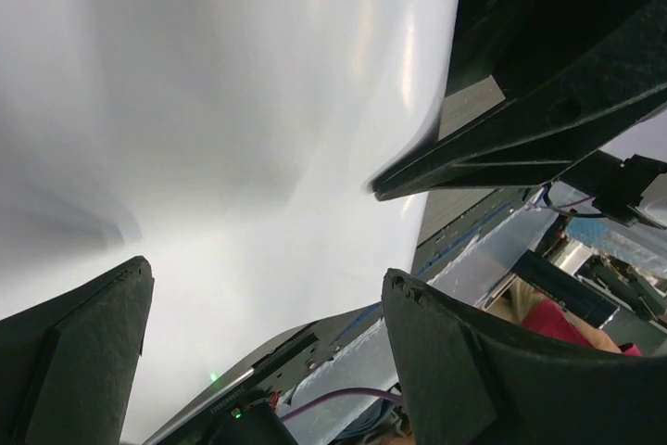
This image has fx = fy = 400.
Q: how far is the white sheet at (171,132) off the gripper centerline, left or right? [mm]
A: 36 mm left
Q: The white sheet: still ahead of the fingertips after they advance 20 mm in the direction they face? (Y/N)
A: Y
